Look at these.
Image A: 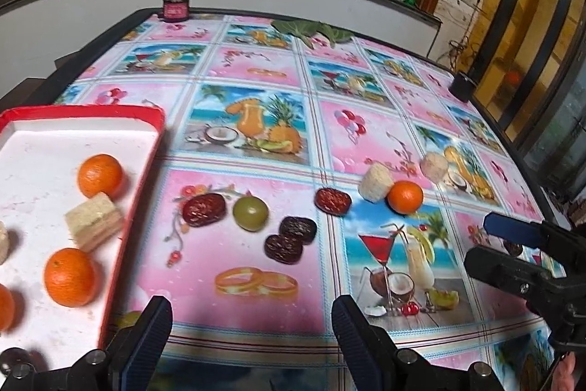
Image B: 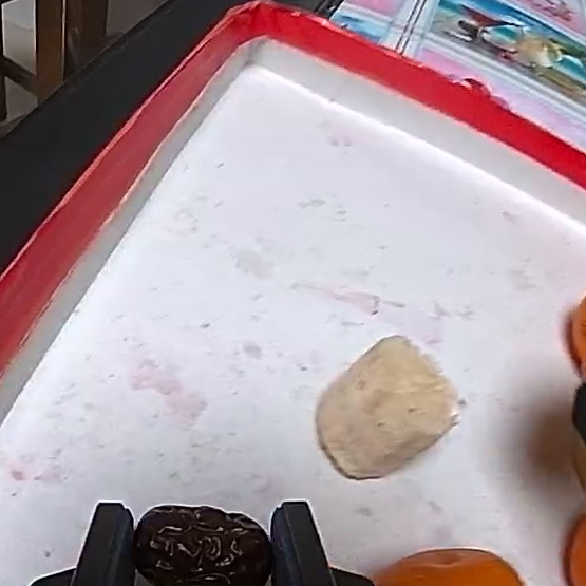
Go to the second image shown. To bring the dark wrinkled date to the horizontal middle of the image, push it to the right.
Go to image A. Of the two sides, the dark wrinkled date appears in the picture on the left.
